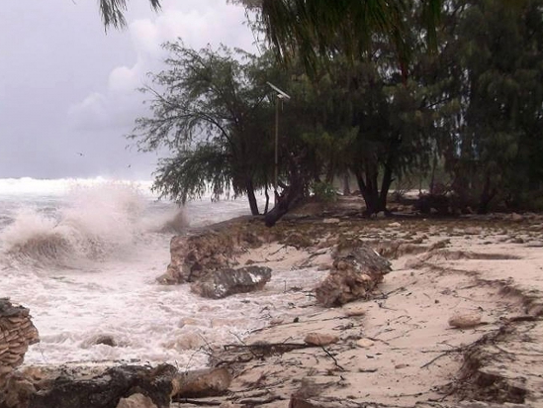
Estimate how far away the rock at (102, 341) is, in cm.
615.6
